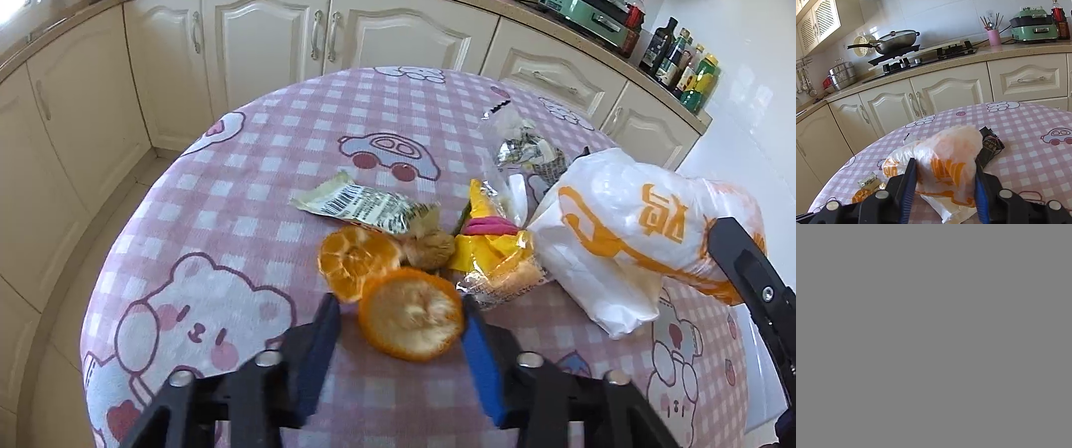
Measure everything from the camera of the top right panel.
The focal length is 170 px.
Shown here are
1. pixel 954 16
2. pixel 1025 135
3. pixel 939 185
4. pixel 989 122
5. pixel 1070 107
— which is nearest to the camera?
pixel 939 185

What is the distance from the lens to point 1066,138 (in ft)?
0.68

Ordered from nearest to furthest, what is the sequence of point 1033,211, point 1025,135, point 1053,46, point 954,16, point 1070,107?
point 1033,211
point 1025,135
point 1053,46
point 1070,107
point 954,16

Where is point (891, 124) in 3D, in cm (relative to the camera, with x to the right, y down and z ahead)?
(-28.0, 8.1, 109.0)

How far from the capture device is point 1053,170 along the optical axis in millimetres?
170

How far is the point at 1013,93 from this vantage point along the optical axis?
0.76 meters

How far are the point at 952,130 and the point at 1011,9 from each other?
133.4 centimetres

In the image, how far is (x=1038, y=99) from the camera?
28.62 inches

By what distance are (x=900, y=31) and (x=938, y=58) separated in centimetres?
34.1

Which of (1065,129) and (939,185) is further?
(1065,129)

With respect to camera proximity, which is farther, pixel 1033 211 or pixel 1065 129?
pixel 1065 129

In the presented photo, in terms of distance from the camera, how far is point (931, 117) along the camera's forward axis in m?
0.43

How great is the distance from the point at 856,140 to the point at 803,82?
0.99 metres

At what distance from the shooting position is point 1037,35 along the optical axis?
701 mm

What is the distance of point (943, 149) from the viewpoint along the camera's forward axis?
0.11 metres

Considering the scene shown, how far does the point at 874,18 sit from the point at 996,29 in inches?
43.94

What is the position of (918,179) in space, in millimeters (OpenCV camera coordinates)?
(-11, 49, 115)

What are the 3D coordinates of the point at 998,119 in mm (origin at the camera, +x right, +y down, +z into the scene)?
(133, 15, 331)

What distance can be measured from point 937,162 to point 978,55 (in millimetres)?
727

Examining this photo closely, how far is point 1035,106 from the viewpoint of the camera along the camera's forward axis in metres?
0.33

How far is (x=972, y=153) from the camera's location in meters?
0.10

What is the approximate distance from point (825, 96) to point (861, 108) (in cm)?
78.0

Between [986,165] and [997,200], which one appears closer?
[997,200]
